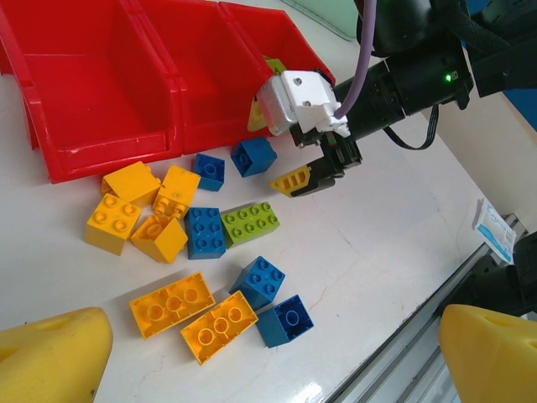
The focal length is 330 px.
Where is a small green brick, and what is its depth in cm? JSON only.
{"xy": [247, 224], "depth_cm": 33.9}
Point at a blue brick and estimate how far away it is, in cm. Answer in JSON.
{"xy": [286, 321], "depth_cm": 28.8}
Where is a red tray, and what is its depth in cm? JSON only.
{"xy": [127, 81], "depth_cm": 35.7}
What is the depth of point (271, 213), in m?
0.36
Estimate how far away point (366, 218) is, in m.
0.46
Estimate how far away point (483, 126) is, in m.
0.71
